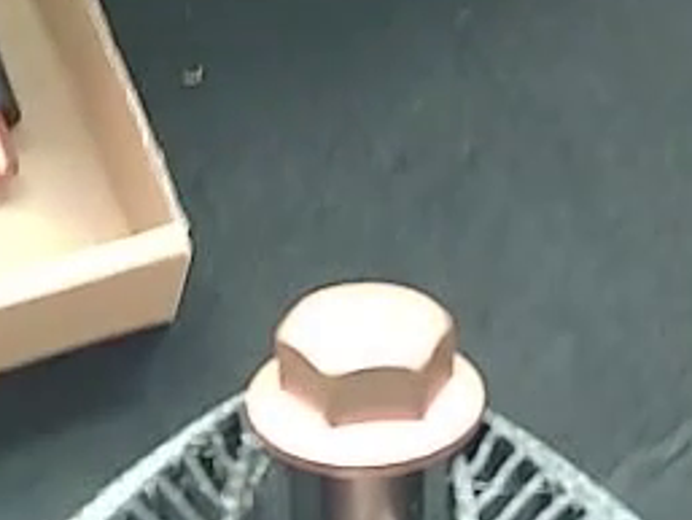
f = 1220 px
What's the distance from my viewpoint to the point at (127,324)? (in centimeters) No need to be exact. 27 centimeters, roughly.
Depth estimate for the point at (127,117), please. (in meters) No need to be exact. I'd say 0.27 meters.
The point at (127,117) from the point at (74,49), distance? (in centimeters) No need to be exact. I get 3 centimeters.
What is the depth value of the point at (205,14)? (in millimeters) The camera is 323 millimeters from the point at (205,14).
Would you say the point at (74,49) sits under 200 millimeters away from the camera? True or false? false
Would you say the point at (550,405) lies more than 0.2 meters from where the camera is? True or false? true
